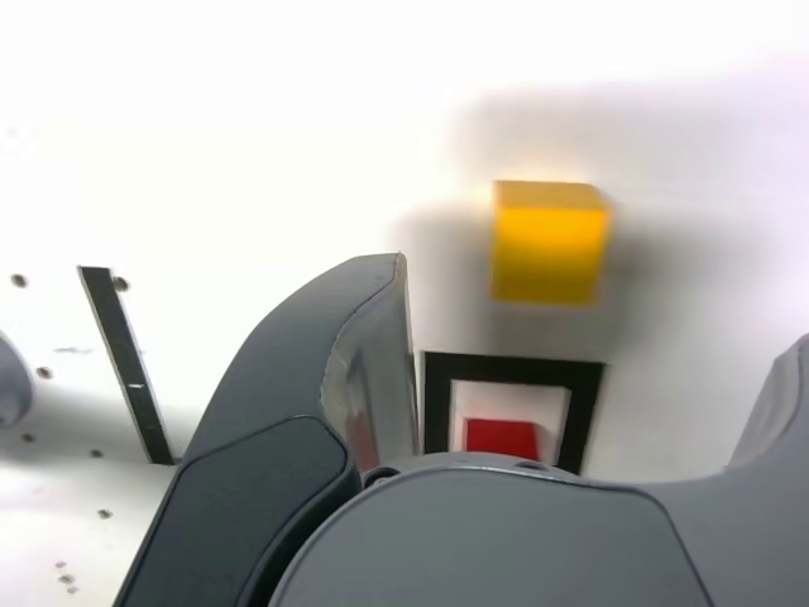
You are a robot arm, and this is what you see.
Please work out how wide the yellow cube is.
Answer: 4.1cm.
